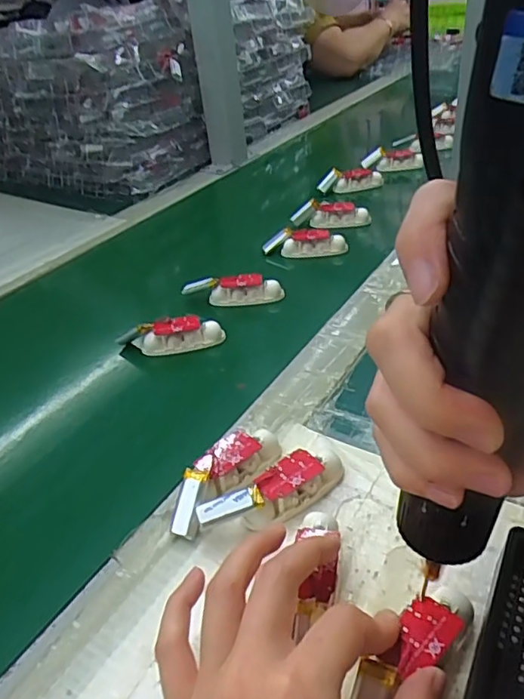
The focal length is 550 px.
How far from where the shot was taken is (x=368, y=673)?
20.9 cm

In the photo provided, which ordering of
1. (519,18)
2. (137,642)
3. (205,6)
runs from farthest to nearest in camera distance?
(205,6) → (137,642) → (519,18)

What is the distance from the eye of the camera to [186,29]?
75.0cm

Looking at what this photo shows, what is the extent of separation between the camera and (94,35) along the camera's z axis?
2.139 ft

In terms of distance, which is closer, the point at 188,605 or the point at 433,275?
the point at 433,275

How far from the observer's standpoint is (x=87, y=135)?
0.716 metres

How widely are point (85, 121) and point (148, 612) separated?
63.4cm

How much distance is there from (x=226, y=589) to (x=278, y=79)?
3.103 ft

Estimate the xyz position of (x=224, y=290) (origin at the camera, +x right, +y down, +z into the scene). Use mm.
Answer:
(-33, -53, 491)

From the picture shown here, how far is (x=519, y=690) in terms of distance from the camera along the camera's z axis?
20.6cm

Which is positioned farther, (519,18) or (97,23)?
(97,23)

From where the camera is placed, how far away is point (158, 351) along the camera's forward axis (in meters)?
0.439

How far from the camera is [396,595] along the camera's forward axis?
0.255 meters

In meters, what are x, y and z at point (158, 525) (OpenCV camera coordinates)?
(-0.055, 0.094, 0.296)

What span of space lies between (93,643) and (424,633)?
14.4 cm

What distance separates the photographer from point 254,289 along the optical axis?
492 mm

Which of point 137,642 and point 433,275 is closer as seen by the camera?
point 433,275

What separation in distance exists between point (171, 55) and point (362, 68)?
2.701ft

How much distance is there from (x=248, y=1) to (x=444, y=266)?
2.891 ft

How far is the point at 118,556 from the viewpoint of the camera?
284mm

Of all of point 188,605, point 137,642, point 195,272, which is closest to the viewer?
point 188,605

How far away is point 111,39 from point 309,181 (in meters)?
0.539

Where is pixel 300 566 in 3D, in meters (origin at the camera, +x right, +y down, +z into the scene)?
(0.015, 0.084, 0.215)
